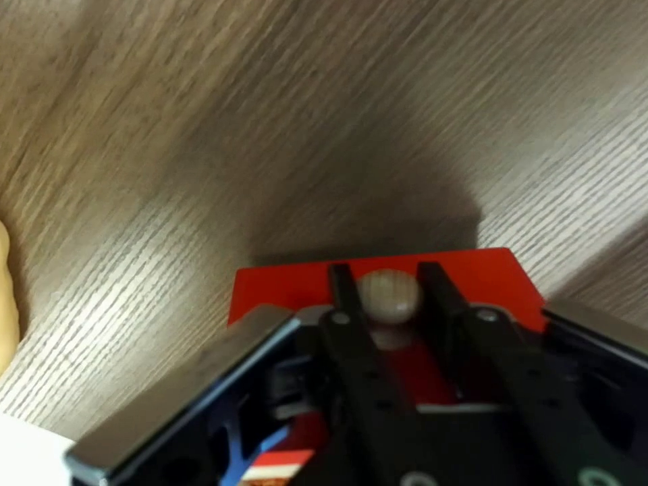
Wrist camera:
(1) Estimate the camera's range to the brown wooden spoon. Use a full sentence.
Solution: No brown wooden spoon in view, so I can't say.
(2) Give a pixel on the round wooden knob, and its distance along the optical axis in mm.
Solution: (389,298), 153 millimeters
